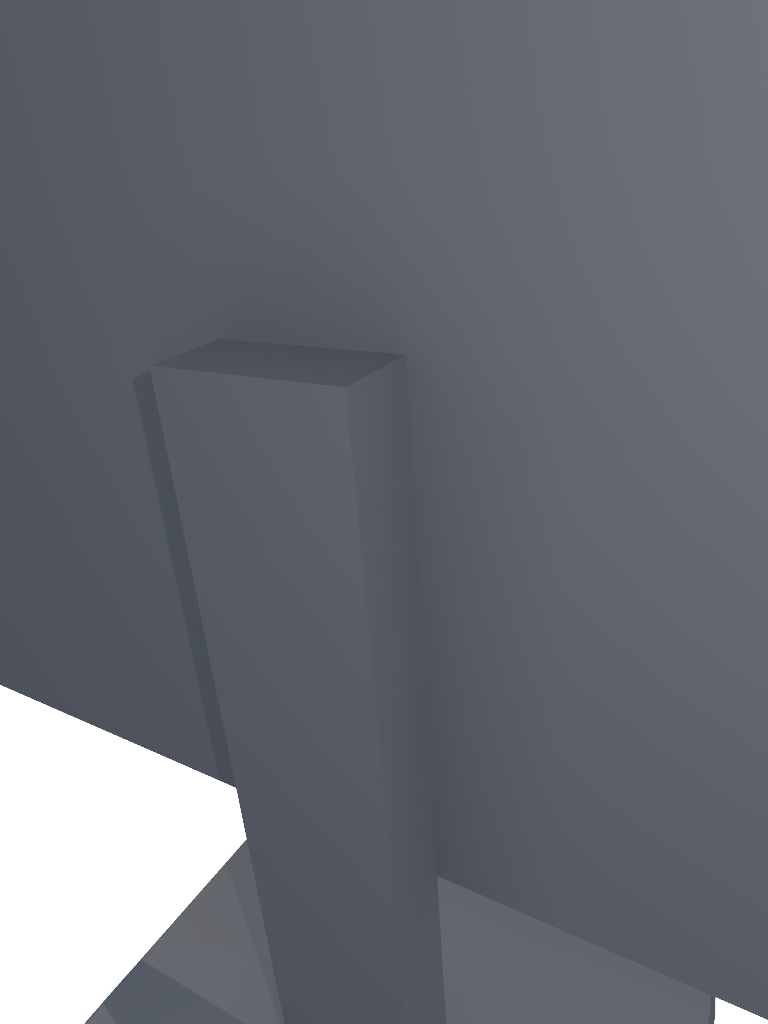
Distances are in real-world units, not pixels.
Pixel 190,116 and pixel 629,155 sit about 102 millimeters from each other.
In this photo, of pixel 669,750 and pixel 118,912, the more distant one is pixel 118,912.
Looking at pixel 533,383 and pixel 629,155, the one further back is pixel 533,383.
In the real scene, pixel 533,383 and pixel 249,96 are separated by 88 millimeters, point to point.
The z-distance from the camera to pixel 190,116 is 184 millimeters.
